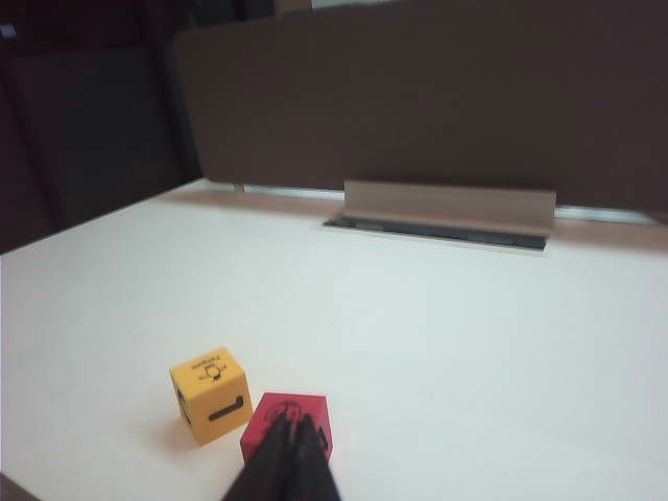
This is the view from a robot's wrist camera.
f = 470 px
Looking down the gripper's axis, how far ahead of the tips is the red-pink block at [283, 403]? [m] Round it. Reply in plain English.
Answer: The red-pink block at [283, 403] lies ahead of the gripper tips, along the gripper axis, by 0.18 m.
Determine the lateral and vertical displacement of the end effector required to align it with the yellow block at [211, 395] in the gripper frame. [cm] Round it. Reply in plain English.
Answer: To line the gripper up with the yellow block at [211, 395] in its own frame, it should move 10 cm to the left and 22 cm down.
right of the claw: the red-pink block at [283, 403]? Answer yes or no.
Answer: no
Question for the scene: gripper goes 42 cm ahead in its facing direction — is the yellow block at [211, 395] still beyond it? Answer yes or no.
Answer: no
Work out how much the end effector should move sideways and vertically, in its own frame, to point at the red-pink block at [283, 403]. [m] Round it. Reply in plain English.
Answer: The sideways and vertical offset from the gripper's axis to the red-pink block at [283, 403] is 0.04 m to the left and 0.20 m down.
